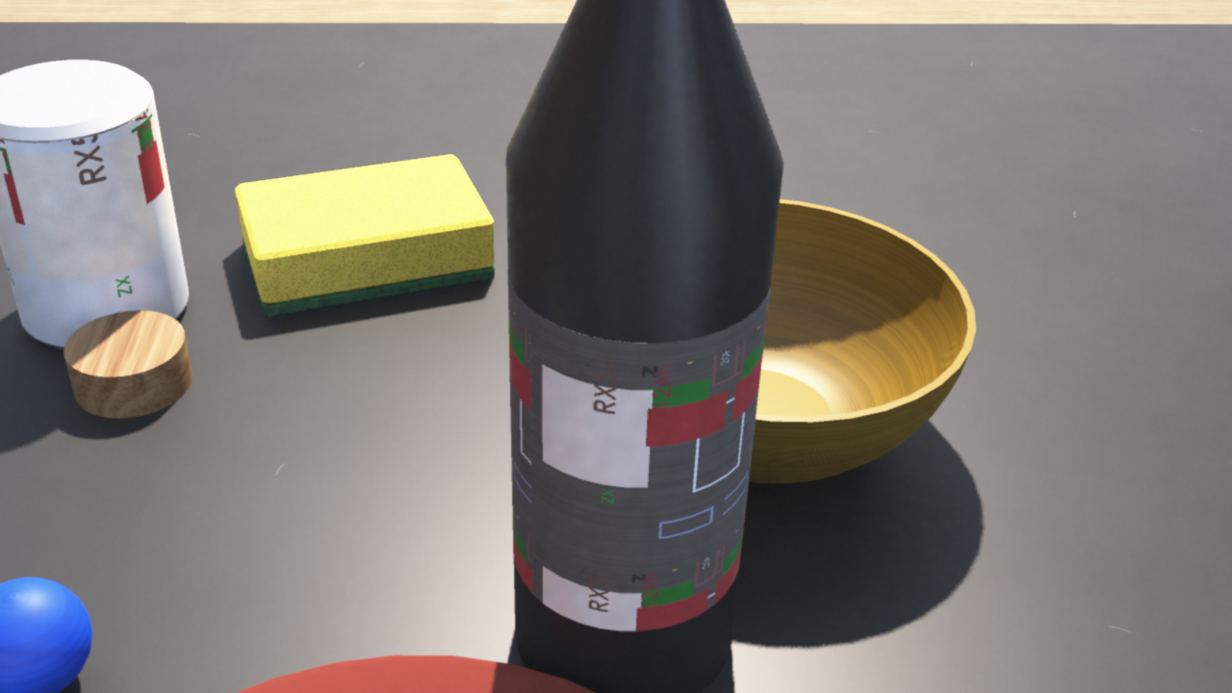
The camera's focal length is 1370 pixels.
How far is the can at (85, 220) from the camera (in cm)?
59.2
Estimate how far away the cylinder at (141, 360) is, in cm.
54.3
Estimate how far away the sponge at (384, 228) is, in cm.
63.7
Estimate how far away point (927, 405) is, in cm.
50.3
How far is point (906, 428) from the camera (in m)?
0.504
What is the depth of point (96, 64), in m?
0.595
